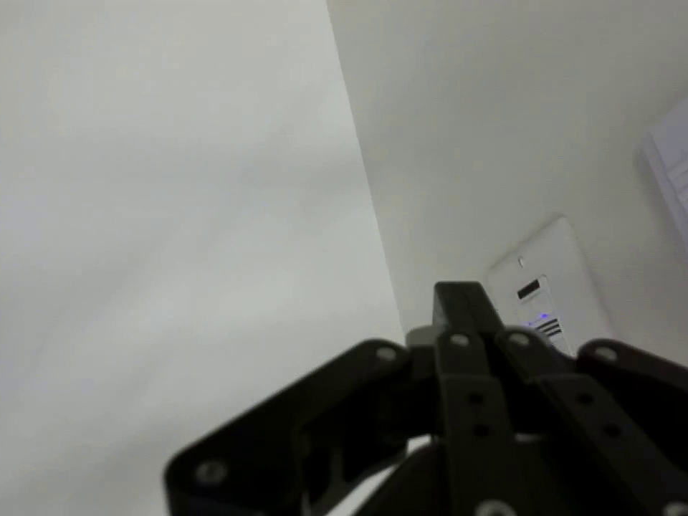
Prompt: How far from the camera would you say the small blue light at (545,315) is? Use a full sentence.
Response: The small blue light at (545,315) is at a depth of 11.3 in.

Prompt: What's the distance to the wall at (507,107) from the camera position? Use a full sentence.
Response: The photo places the wall at (507,107) at a depth of 12.5 in.

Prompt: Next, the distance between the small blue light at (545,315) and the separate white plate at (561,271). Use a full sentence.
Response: As the crow flies, the small blue light at (545,315) to the separate white plate at (561,271) is 1.1 in.

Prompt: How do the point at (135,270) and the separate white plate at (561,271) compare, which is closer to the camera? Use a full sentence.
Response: Comparing the point at (135,270) with the separate white plate at (561,271), the nearer to the camera is the separate white plate at (561,271).

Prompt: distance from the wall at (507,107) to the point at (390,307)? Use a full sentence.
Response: The wall at (507,107) and the point at (390,307) sit about 8.2 in from each other.

